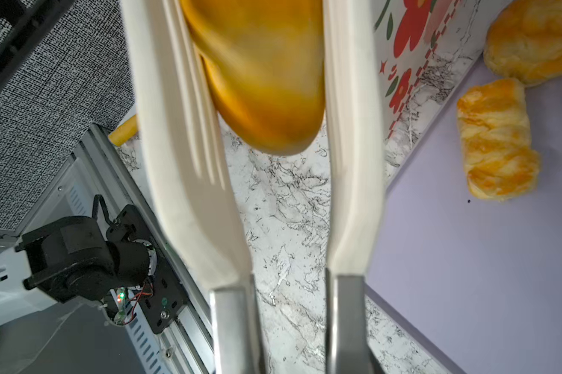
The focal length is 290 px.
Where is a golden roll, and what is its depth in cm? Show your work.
Location: (503, 162)
Opposite edges: (484, 85), (509, 198)
Size in the image = sqrt((509 - 484)^2 + (198 - 85)^2) = 116 px
Actual size: about 10.8 cm
Depth = focal length * actual size / size in the image = 290 * 10.8 / 116 = 27.0 cm
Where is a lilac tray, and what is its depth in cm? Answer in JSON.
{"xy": [560, 308], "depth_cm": 26.3}
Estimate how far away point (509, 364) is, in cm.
26.8
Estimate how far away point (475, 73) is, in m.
0.330
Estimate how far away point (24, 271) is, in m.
0.316
